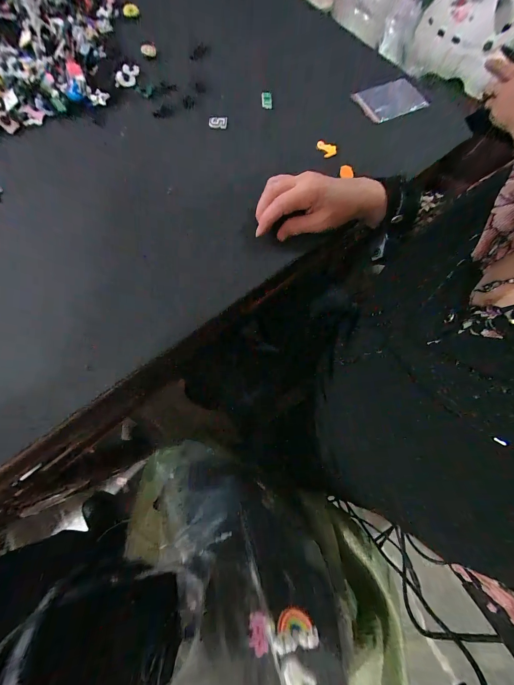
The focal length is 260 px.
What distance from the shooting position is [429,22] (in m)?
0.545

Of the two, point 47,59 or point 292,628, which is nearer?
point 292,628

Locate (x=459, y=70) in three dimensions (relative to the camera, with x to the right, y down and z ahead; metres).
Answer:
(0.458, -0.617, 0.581)

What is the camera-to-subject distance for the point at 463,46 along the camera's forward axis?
1.775ft

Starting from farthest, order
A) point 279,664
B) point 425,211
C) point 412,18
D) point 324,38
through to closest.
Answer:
point 412,18 → point 324,38 → point 425,211 → point 279,664

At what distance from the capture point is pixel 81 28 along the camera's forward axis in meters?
0.416

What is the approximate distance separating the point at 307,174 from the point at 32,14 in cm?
57.5

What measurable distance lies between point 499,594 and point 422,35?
0.930 metres

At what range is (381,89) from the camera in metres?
0.421

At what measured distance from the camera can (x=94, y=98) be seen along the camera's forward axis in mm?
384

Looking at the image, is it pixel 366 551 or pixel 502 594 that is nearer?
pixel 502 594

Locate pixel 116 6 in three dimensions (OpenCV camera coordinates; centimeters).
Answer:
(-25.5, -60.9, 46.5)

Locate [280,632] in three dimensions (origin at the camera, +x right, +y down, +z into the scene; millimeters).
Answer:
(18, 221, 195)

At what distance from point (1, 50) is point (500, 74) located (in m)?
0.904

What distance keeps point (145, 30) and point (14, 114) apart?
318mm

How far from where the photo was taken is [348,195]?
303 mm

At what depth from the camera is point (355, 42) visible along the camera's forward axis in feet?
1.914

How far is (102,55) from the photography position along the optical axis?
1.399 feet

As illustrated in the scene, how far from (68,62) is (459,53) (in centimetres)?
76.4

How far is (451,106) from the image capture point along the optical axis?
583mm

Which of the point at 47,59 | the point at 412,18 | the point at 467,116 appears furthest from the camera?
the point at 412,18

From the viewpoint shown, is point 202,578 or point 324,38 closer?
point 202,578

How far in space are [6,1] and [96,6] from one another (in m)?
0.139
